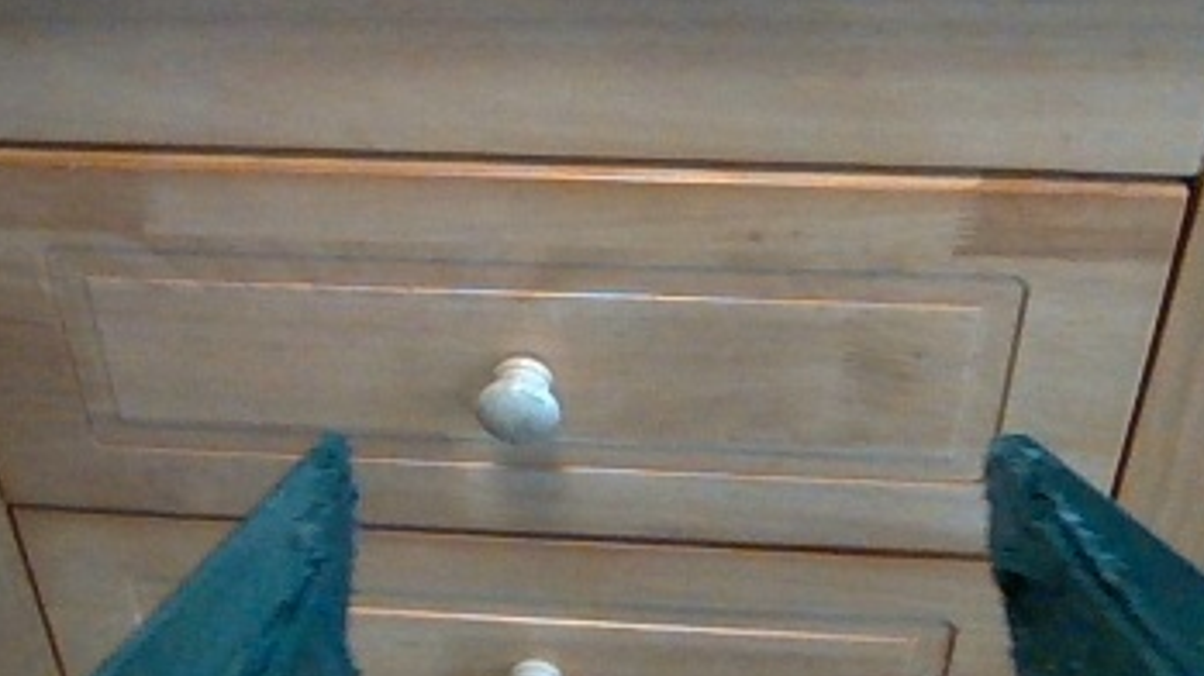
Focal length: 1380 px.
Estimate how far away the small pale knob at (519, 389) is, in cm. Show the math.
Actual size ≈ 2.7 cm
Endpoints: (519, 356), (519, 443)
Apparent size = 443 − 356 = 87 px
Distance from the camera = focal length × actual size / apparent size = 1380 × 2.7 / 87 = 42.8 cm
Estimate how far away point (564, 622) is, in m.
0.49
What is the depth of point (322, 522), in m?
0.09
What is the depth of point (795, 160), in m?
0.38
